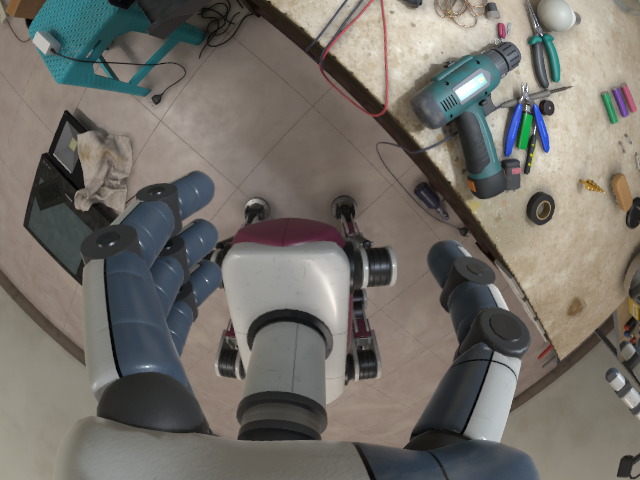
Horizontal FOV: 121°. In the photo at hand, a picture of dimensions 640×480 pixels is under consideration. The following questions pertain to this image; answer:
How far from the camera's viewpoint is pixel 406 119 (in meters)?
0.391

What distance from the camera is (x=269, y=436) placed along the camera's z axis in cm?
38.9

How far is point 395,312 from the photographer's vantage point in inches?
52.40

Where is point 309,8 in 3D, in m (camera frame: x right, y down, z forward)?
(-0.014, -0.309, 0.324)

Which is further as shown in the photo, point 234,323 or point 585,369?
point 585,369

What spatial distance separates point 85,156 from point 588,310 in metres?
1.757

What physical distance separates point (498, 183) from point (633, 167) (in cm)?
44.1

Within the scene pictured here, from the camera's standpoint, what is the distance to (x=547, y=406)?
1.479 metres

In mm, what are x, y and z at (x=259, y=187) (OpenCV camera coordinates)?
(-220, -191, 1081)

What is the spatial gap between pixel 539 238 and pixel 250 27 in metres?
1.028

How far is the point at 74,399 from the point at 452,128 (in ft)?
7.301

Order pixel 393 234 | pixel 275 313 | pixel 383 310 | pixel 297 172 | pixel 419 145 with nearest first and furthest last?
pixel 419 145, pixel 275 313, pixel 297 172, pixel 393 234, pixel 383 310

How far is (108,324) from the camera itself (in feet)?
0.148

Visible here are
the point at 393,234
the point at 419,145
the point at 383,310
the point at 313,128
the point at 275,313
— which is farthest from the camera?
the point at 383,310

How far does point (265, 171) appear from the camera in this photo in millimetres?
1056

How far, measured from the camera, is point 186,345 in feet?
4.714

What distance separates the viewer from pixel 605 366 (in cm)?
128.3

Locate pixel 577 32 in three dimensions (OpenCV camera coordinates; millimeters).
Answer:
(447, -360, 301)

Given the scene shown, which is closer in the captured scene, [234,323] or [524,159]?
[524,159]

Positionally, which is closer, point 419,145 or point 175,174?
point 419,145

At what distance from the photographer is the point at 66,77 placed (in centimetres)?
48.4

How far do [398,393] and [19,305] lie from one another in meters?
2.530

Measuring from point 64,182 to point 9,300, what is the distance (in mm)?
1185
